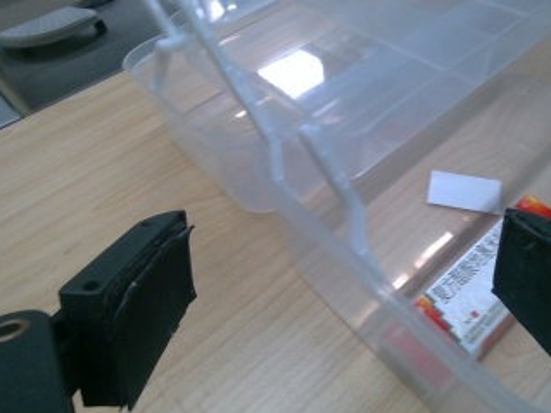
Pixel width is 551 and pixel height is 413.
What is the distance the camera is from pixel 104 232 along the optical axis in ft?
1.033

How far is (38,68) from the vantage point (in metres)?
1.671

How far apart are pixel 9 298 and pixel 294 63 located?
33.9 cm

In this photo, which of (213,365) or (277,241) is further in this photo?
(277,241)

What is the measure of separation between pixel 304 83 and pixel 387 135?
0.369 feet

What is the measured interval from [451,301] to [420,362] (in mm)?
42

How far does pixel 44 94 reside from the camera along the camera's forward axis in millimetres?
1542

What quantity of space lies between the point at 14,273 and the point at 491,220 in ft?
1.193

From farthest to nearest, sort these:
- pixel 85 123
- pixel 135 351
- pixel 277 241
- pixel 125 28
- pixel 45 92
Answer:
pixel 125 28 → pixel 45 92 → pixel 85 123 → pixel 277 241 → pixel 135 351

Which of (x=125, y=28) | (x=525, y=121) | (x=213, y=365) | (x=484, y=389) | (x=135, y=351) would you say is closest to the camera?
(x=135, y=351)

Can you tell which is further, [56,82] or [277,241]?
[56,82]

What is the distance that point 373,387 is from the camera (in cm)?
21.3

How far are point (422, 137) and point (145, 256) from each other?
0.987 ft

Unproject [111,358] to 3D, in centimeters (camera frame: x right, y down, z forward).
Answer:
(-2.8, 2.6, 6.6)

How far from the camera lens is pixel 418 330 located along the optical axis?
21.9 centimetres

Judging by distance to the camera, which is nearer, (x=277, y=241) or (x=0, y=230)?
(x=277, y=241)

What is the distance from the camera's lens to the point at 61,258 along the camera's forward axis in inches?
12.02

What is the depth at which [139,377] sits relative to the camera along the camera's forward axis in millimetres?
73

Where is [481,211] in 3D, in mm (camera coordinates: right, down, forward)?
(154, 4, 268)

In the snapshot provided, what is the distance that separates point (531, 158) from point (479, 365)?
7.15 inches

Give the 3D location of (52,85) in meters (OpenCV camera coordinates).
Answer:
(-0.891, -0.487, 1.569)

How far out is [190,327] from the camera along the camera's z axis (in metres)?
0.254

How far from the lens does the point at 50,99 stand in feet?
4.970
